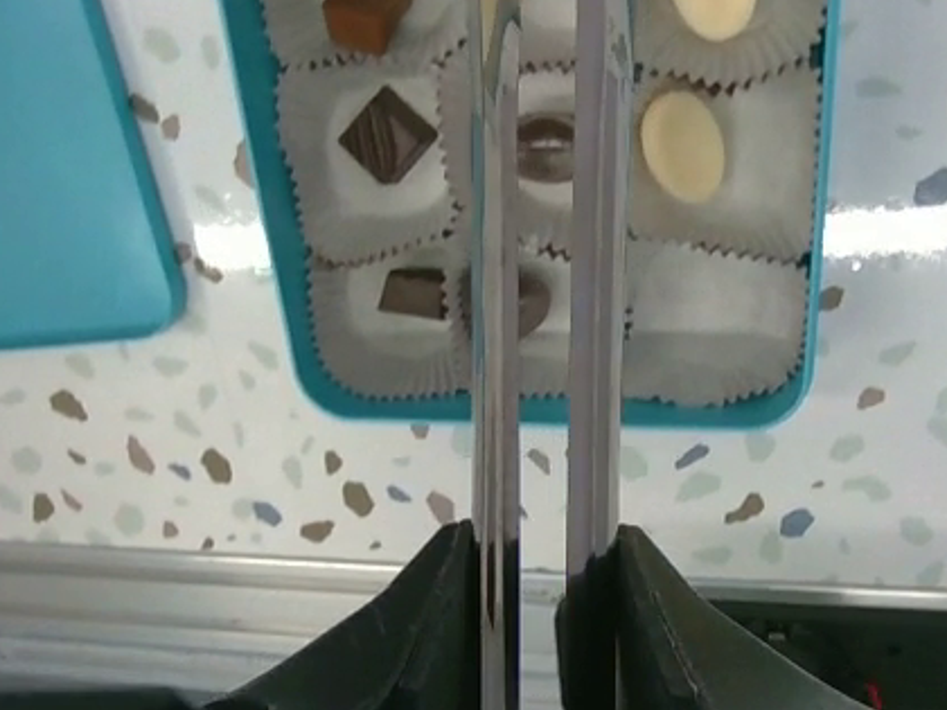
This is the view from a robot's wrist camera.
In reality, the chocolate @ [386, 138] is 2.6cm wide.
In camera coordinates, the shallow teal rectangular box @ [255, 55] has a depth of 29.2cm.
